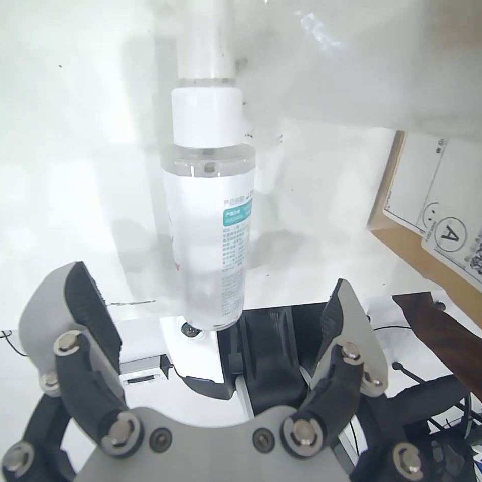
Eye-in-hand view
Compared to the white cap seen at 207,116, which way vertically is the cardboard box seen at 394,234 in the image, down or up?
Down.
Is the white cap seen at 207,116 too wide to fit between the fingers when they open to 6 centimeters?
No.
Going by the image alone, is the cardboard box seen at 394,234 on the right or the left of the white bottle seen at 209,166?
Right.
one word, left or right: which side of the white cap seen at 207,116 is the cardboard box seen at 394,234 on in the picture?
Right.
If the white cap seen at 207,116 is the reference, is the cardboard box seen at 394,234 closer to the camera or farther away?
Farther.
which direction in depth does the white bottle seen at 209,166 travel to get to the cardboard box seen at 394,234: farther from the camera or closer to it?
Farther.
